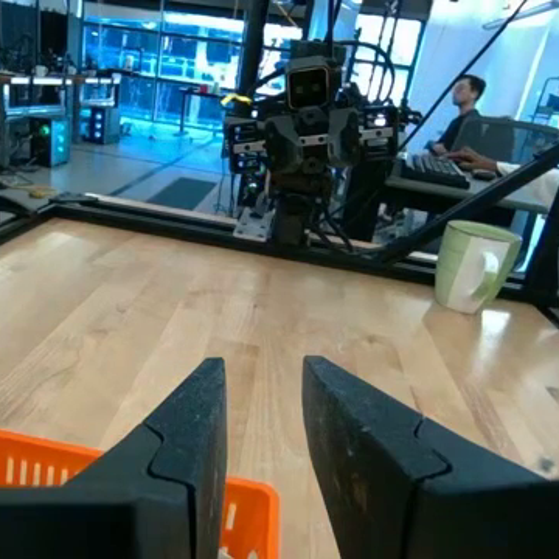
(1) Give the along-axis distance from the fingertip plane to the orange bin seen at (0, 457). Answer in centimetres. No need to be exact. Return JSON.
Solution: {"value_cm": 11}
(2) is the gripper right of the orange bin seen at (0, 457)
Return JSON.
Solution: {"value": true}
